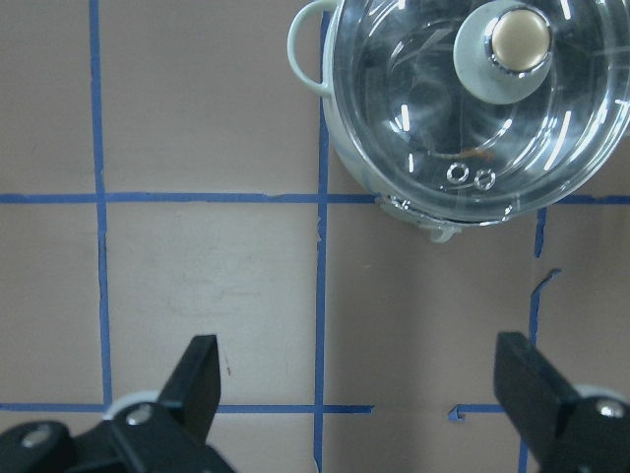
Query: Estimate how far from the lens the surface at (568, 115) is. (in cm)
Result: approximately 36.4 cm
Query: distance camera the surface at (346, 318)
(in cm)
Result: approximately 51.1 cm
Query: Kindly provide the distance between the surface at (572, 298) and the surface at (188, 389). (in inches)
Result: approximately 19.9 in
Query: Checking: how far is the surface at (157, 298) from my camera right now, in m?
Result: approximately 0.507 m
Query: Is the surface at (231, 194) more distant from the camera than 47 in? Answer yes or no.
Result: no
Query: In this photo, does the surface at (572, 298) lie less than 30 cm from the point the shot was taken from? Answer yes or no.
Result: no
